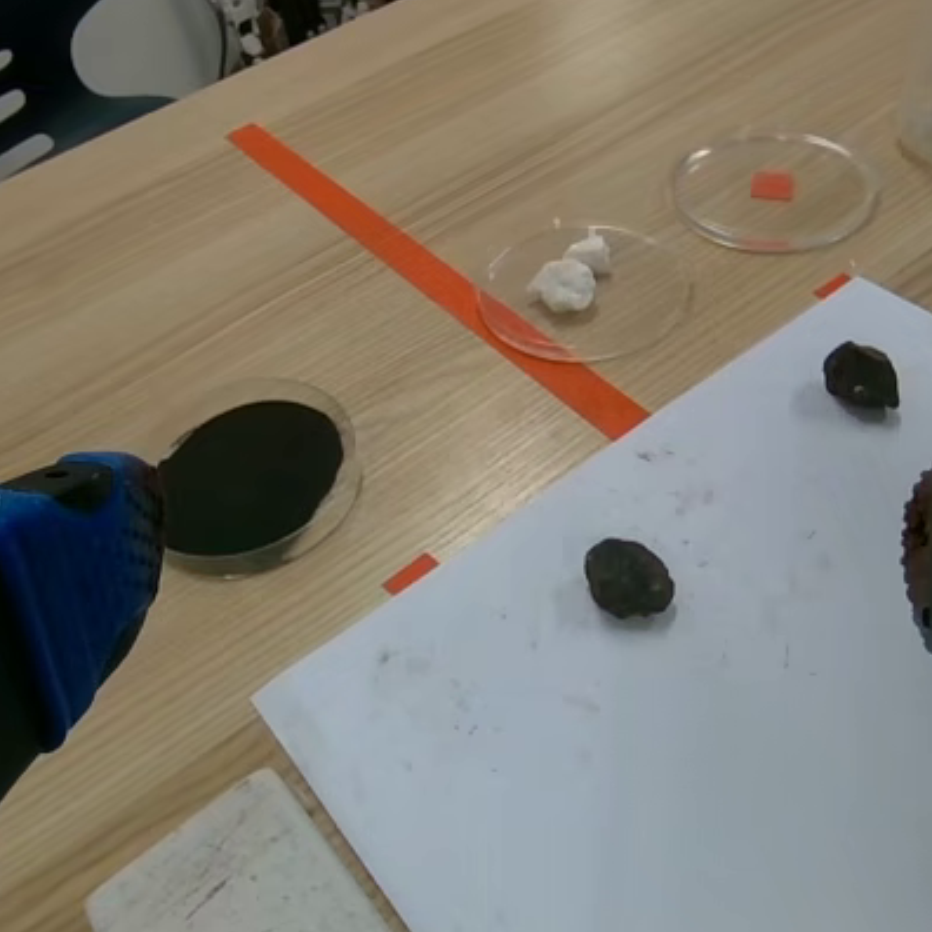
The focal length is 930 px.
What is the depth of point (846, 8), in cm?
54.3
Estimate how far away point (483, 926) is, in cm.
24.8
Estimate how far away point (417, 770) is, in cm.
27.8
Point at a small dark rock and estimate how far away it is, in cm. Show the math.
Pixel: (629, 582)
Edge pixels: (587, 578), (671, 578)
Size in pixels = 671 - 587 = 84 px
Actual size: about 2.7 cm
Depth = focal length * actual size / size in pixels = 930 * 2.7 / 84 = 29.9 cm
